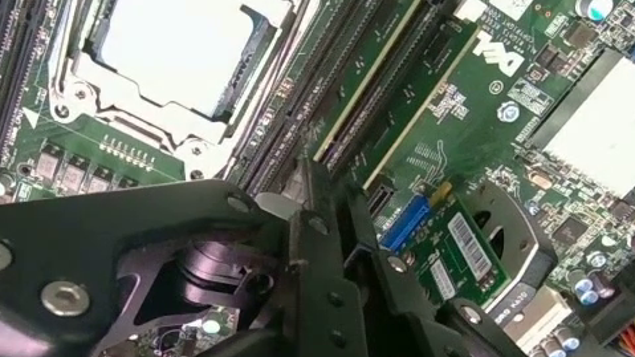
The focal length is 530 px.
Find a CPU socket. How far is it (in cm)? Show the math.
Position in the image: (190, 12)
Opposite edges: (69, 6), (287, 64)
Size in pixels = √((287 - 69)² + (64 - 6)²) = 226 px
Actual size ≈ 7.7 cm
Depth = focal length · actual size / size in pixels = 530 · 7.7 / 226 = 18.1 cm
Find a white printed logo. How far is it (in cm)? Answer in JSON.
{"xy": [493, 52], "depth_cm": 19.0}
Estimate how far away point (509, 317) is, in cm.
16.5
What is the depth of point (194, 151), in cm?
20.5
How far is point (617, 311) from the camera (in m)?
0.234
